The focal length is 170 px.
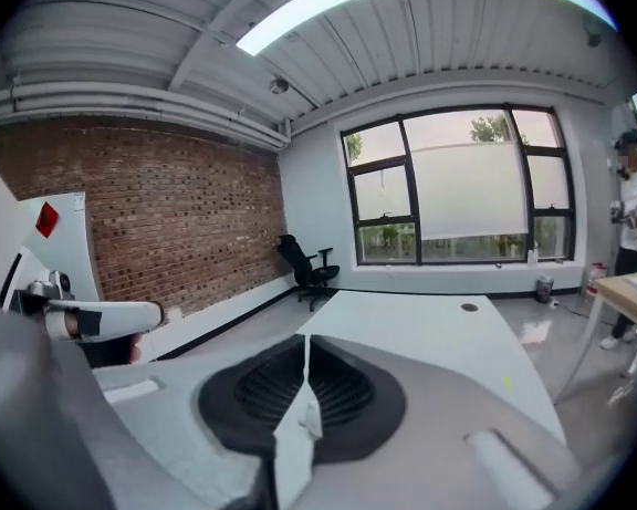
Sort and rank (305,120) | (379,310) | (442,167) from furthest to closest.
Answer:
(305,120)
(442,167)
(379,310)

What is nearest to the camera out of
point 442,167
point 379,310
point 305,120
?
point 379,310

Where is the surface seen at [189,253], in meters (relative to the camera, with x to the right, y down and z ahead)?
(-1.384, -0.008, 1.509)

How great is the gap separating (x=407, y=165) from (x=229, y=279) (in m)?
2.83

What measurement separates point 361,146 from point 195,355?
135.65 inches

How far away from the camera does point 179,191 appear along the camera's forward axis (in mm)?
1382

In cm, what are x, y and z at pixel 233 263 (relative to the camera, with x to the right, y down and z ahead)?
(-109.1, 11.8, 199.6)

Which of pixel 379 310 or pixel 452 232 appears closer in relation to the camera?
pixel 379 310

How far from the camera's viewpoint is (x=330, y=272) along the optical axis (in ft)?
7.44

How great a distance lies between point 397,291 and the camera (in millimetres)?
2171

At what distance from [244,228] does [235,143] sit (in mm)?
1258

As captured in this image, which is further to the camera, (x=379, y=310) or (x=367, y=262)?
(x=367, y=262)

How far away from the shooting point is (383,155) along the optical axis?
2142mm

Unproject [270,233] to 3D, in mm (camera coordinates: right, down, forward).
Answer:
(-759, -332, 2547)

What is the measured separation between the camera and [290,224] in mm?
2838

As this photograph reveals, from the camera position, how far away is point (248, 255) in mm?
2193

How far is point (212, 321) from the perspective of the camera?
1.67 m

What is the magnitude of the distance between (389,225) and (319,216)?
1.08 meters

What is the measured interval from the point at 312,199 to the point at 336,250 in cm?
89.3

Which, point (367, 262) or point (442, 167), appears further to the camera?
point (367, 262)

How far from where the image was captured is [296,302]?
8.091ft

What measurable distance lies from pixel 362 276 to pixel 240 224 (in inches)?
73.44

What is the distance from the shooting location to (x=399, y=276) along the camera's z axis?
7.021ft
